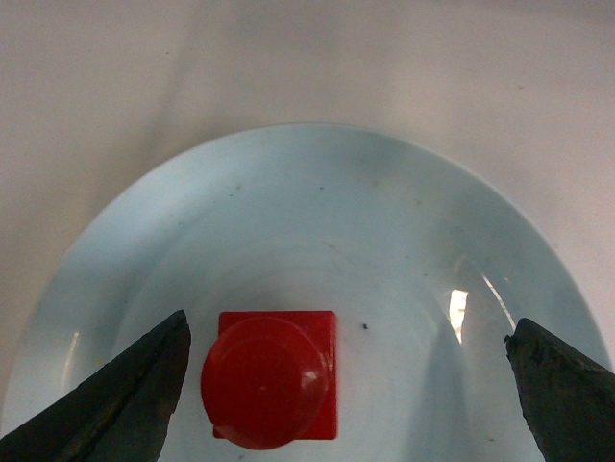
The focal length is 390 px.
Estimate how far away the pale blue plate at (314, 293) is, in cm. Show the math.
Actual size ≈ 17.6 cm
Endpoints: (44, 293), (579, 293)
Size in pixels = 579 − 44 = 535 px
Distance = focal length × actual size ÷ size in pixels = 390 × 17.6 ÷ 535 = 12.8 cm
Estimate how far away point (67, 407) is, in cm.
6.7
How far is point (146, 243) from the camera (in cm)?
14.1
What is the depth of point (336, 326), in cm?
13.3
